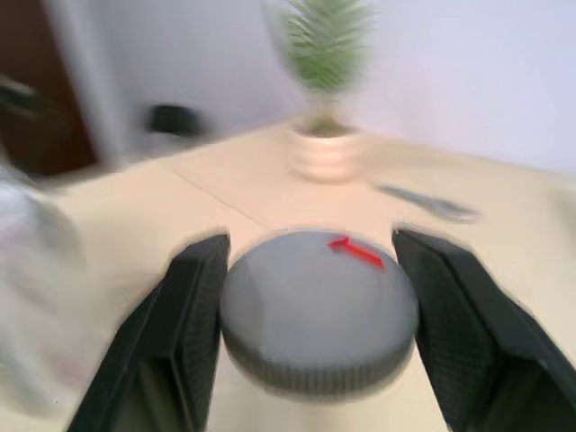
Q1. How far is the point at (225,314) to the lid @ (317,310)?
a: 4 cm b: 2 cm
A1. b

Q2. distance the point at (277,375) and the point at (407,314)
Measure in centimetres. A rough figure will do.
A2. 3 cm

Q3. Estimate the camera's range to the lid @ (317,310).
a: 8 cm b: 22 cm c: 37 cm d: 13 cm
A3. a

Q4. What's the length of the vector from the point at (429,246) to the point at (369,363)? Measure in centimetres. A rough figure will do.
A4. 3 cm

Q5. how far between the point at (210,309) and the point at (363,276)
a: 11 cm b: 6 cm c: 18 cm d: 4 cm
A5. d

